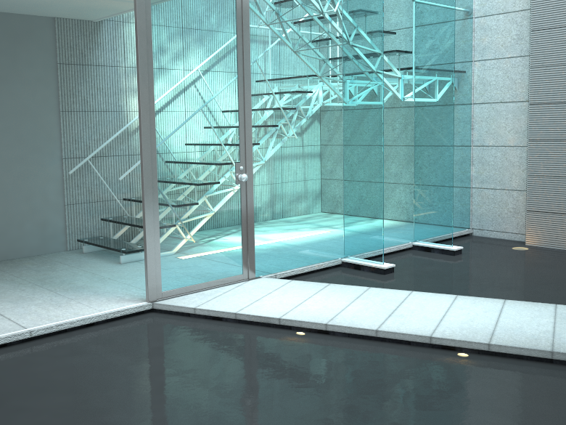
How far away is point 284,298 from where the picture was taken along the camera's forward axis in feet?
12.9

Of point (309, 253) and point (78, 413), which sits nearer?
point (78, 413)

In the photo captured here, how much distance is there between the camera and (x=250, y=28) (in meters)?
4.25

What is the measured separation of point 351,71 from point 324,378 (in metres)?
2.72

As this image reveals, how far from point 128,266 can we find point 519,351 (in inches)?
115

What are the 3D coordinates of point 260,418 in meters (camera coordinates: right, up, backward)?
(-0.08, -0.78, -2.46)

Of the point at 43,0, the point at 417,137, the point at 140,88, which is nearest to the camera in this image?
the point at 140,88

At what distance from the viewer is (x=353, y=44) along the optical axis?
4.82 meters

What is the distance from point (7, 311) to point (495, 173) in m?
4.47

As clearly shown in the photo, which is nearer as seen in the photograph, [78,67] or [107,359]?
[107,359]

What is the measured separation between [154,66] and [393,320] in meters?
1.99

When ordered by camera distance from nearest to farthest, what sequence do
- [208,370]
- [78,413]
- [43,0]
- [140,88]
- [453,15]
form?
[78,413], [208,370], [140,88], [43,0], [453,15]

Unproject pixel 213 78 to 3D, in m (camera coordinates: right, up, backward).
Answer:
(-0.44, 0.85, -4.08)

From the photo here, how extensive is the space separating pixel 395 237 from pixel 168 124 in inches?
98.1

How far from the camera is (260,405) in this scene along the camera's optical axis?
2.57 m

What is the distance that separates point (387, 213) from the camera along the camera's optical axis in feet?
17.9

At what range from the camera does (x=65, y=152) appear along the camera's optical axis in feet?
17.9

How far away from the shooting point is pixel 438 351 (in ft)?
10.4

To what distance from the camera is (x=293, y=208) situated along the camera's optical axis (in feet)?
15.3

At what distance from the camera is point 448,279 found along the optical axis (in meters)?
4.62

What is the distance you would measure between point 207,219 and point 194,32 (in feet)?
3.86

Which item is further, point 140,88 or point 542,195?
point 542,195

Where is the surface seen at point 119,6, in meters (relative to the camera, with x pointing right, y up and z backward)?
(-1.28, 1.61, -4.95)
